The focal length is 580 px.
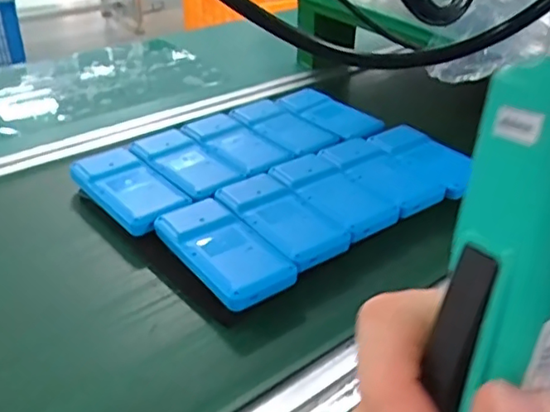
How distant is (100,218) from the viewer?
1.898ft

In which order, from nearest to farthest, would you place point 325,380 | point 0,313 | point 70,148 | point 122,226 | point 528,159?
point 528,159
point 325,380
point 0,313
point 122,226
point 70,148

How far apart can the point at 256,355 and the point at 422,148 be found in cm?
35.0

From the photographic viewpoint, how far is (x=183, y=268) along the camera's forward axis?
0.513 metres

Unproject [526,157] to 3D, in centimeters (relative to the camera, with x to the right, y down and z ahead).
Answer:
(4.9, -0.9, 11.3)

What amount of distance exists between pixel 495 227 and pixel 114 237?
0.478 m

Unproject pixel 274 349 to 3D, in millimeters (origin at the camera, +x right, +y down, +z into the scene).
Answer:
(0, 111, 447)

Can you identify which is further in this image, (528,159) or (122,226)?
(122,226)

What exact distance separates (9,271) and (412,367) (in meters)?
0.507

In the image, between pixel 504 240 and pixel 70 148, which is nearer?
pixel 504 240

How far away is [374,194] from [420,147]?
0.121m

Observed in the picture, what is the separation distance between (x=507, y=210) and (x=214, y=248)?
402 millimetres

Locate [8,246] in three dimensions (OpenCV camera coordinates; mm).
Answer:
(-265, 41, 575)

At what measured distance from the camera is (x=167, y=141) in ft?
2.193

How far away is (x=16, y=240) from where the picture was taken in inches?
22.78

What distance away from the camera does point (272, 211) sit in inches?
22.17

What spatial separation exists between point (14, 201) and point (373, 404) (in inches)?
21.73

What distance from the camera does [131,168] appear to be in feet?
2.031

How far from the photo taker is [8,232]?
0.581m

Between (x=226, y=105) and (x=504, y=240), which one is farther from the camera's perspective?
(x=226, y=105)

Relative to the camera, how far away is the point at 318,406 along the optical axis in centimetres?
40.7

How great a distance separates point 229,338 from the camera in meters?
0.457

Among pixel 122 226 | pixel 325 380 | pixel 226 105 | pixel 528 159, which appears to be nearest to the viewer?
pixel 528 159
